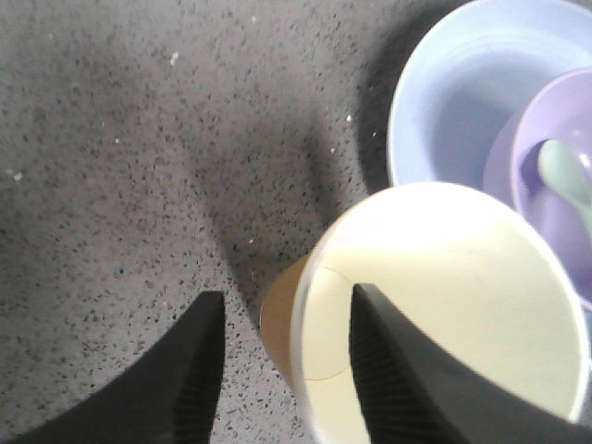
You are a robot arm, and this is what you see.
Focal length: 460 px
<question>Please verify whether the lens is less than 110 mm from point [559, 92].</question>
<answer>nope</answer>
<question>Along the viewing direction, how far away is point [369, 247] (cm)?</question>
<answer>17.6 cm, roughly.</answer>
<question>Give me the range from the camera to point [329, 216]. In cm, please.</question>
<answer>The camera is 25.4 cm from point [329, 216].</answer>
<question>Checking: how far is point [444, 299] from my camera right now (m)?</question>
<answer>About 0.168 m from the camera.</answer>
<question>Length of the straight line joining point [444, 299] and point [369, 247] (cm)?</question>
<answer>Around 3.2 cm.</answer>
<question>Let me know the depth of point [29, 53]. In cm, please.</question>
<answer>Close to 23.2 cm.</answer>
